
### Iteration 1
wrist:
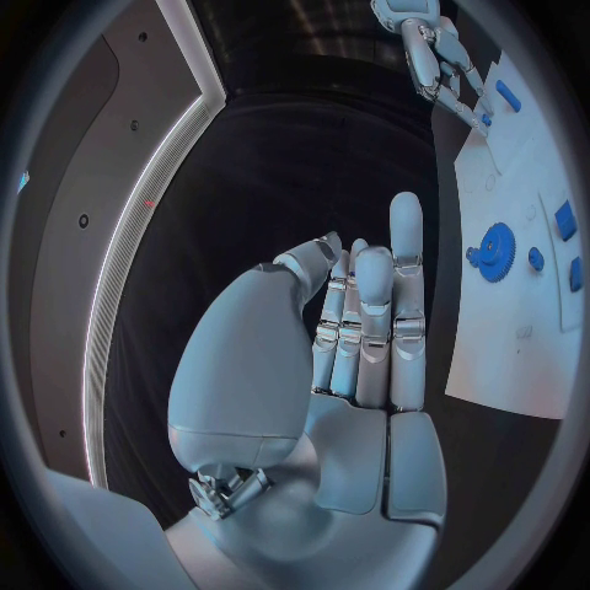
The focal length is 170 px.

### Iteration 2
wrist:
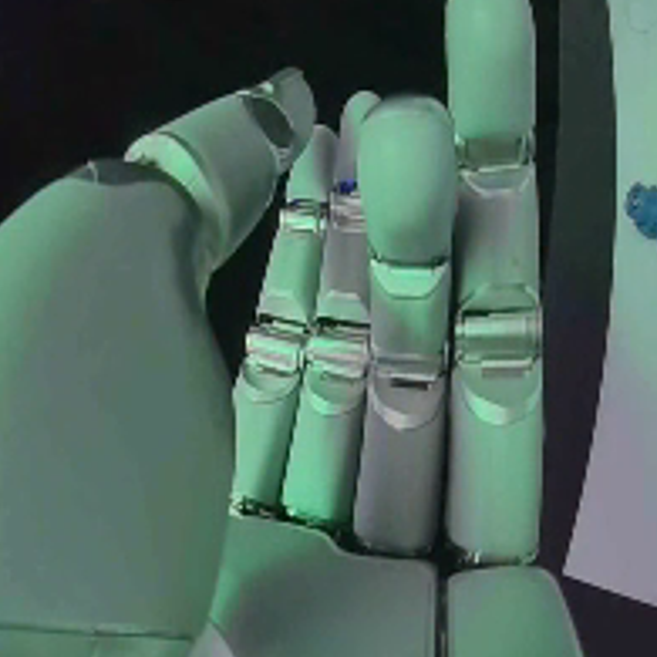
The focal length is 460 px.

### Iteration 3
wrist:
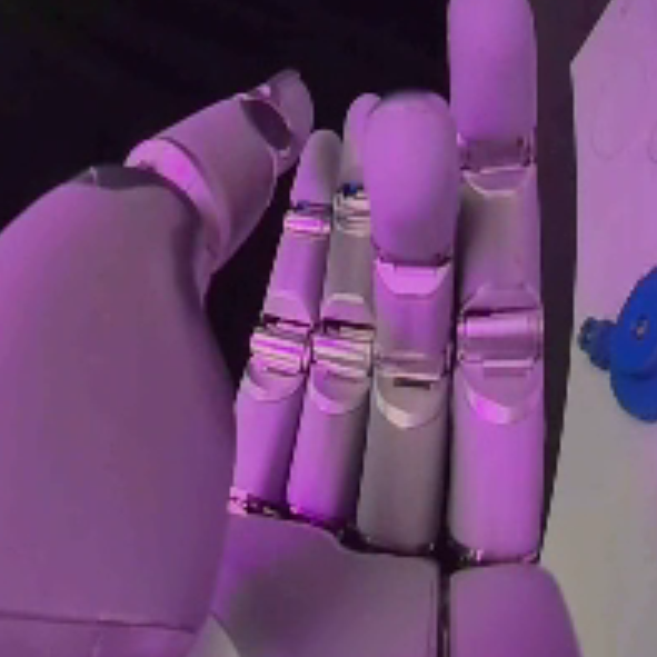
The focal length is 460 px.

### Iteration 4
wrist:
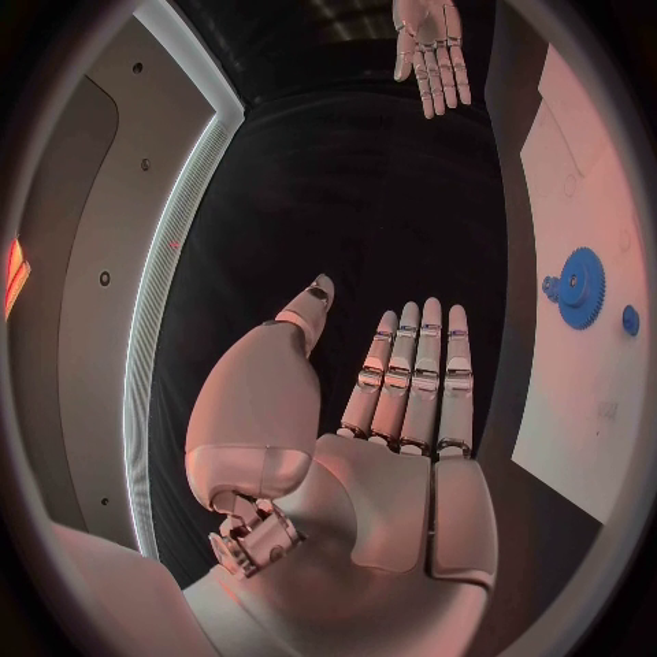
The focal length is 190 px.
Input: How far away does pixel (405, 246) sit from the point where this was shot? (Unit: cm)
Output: around 52.3 cm
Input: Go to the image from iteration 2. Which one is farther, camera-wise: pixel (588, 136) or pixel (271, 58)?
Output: pixel (271, 58)
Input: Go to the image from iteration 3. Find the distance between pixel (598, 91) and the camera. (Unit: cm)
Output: around 33.2 cm
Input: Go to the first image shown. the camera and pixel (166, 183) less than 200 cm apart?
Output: yes
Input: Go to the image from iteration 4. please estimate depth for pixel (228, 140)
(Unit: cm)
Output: around 97.9 cm
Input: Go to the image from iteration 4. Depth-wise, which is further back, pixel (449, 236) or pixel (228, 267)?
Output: pixel (228, 267)
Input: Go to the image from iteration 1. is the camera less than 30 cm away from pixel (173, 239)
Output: no
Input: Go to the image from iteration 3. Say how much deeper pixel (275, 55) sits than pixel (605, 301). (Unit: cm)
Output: around 38.7 cm
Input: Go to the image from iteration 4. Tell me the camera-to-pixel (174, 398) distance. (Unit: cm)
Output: around 86.4 cm
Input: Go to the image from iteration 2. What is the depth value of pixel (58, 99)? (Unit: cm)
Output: around 56.5 cm
